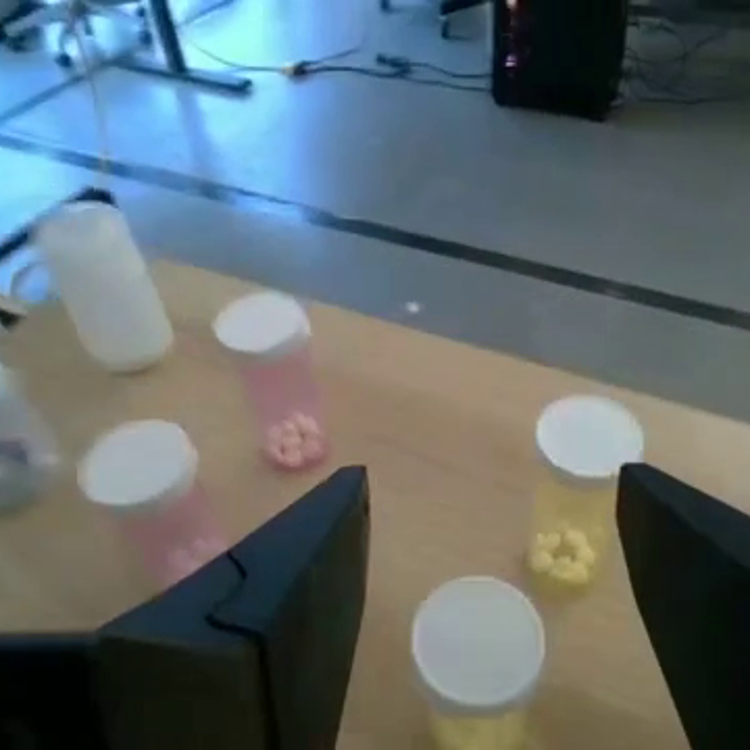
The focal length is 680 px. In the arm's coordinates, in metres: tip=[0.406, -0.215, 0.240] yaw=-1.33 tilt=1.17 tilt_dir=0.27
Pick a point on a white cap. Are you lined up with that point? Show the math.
White cap: at (480, 648)
Going straight down, the gripper lands at: (505, 605)
Offset right in the picture ~ -0.005 m
Offset up in the picture ~ -0.009 m
Picture right, in the arm's axes = (cos(yaw), sin(yaw)) = (cos(-1.33), sin(-1.33)) = (0.238, -0.971)
Picture up, in the arm's axes = (-sin(yaw), cos(yaw)) = (0.971, 0.238)
Move = offset right * picture right + offset up * picture up = -0.005 * (0.238, -0.971) + (-0.009) * (0.971, 0.238) = (-0.010, 0.003) m
Target = tip + move = (0.406, -0.215) + (-0.010, 0.003) = (0.396, -0.212) m
Length of the move = sqrt((-0.010)**2 + 0.003**2) = 0.010 m
Lined up (within 0.02 m)? 0.010 < 0.02, so yes
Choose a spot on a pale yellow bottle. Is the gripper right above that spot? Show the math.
Pale yellow bottle: at (586, 434)
Going straight down, the gripper lands at: (505, 605)
Offset right in the picture ~ 0.023 m
Offset up in the picture ~ 0.044 m
Picture right, in the arm's axes = (cos(yaw), sin(yaw)) = (cos(-1.33), sin(-1.33)) = (0.238, -0.971)
Picture up, in the arm's axes = (-sin(yaw), cos(yaw)) = (0.971, 0.238)
Move = offset right * picture right + offset up * picture up = 0.023 * (0.238, -0.971) + 0.044 * (0.971, 0.238) = (0.048, -0.012) m
Target = tip + move = (0.406, -0.215) + (0.048, -0.012) = (0.454, -0.227) m
Length of the move = sqrt(0.048**2 + (-0.012)**2) = 0.049 m
Lined up (within 0.02 m)? 0.049 >= 0.02, so no
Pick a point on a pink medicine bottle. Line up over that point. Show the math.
Pink medicine bottle: at (263, 326)
Going straight down, the gripper lands at: (505, 605)
Offset right in the picture ~ -0.065 m
Offset up in the picture ~ 0.087 m
Picture right, in the arm's axes = (cos(yaw), sin(yaw)) = (cos(-1.33), sin(-1.33)) = (0.238, -0.971)
Picture up, in the arm's axes = (-sin(yaw), cos(yaw)) = (0.971, 0.238)
Move = offset right * picture right + offset up * picture up = -0.065 * (0.238, -0.971) + 0.087 * (0.971, 0.238) = (0.069, 0.084) m
Target = tip + move = (0.406, -0.215) + (0.069, 0.084) = (0.475, -0.131) m
Length of the move = sqrt(0.069**2 + 0.084**2) = 0.109 m
Already lined up (within 0.02 m)? 0.109 >= 0.02, so no
